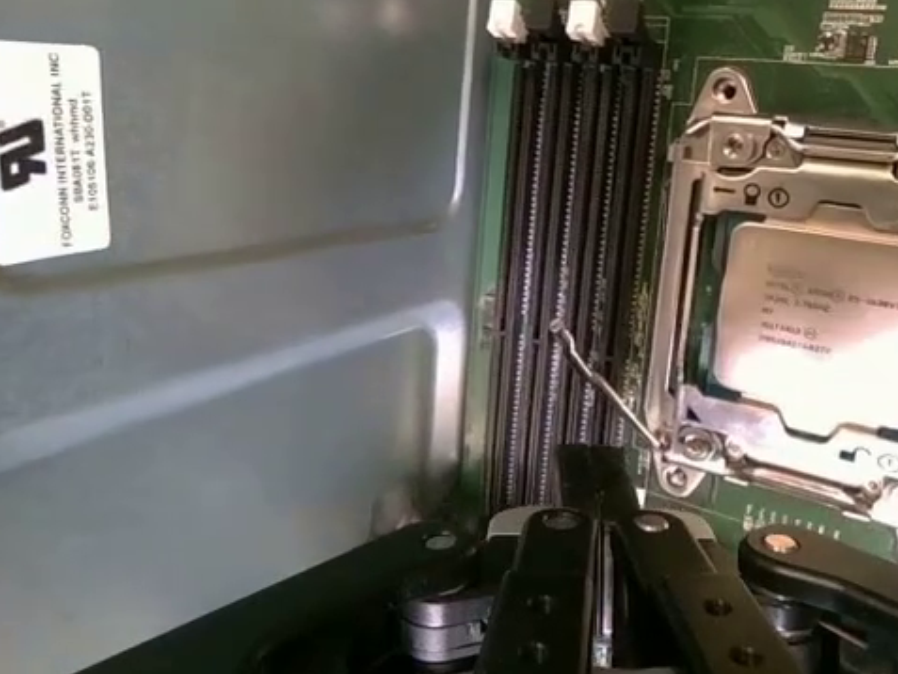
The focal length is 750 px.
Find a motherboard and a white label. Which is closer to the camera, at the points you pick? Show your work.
Motherboard: pixel (810, 144), depth ≈ 15.3 cm
White label: pixel (36, 87), depth ≈ 10.0 cm
Depths: 10.0 < 15.3
Closer to the camera: white label
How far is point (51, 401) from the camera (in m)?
0.109
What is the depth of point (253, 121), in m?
0.134
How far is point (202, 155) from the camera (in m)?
0.125
